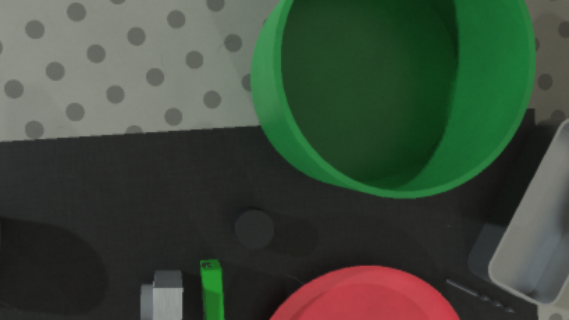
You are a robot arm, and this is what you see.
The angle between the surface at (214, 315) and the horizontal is 0 deg.
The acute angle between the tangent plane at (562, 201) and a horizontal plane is 0 deg.
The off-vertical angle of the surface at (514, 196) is 1 deg.
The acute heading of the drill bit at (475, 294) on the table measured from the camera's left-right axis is 26 deg.
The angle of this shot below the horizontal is 79 deg.
